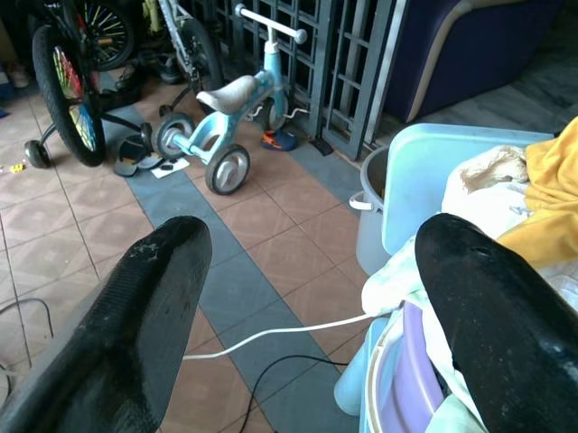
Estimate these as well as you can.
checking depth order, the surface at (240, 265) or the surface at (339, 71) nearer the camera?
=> That would be the surface at (240, 265).
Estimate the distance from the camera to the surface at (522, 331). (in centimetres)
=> Roughly 6.0 cm.
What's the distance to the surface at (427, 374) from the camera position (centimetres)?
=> Close to 26.0 cm.
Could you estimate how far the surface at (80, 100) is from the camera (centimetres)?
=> It's 115.4 cm away.
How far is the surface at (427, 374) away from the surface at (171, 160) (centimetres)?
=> roughly 119.8 cm
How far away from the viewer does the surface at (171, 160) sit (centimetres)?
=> That's 129.3 cm.
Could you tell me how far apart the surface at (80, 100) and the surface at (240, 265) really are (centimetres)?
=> Around 73.9 cm, point to point.
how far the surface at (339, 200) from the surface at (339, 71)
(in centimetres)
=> Just about 43.3 cm.
